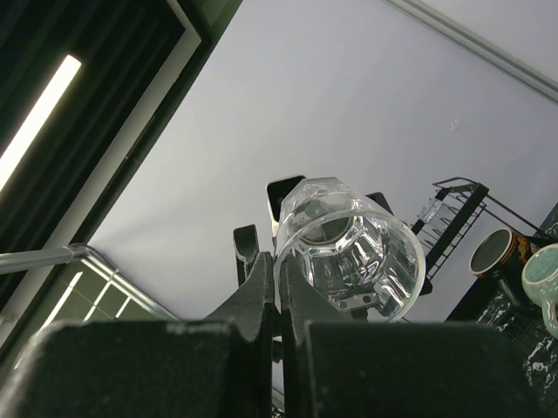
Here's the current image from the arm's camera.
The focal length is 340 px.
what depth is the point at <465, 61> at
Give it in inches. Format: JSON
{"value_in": 33.3}

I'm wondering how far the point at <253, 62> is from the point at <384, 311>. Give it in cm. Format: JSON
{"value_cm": 89.4}

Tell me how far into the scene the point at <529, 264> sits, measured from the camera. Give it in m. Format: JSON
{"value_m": 0.523}

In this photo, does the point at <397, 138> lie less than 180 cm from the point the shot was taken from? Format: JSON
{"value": true}

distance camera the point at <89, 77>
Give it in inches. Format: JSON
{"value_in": 79.4}

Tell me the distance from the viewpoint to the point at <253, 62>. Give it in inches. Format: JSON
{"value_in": 35.8}

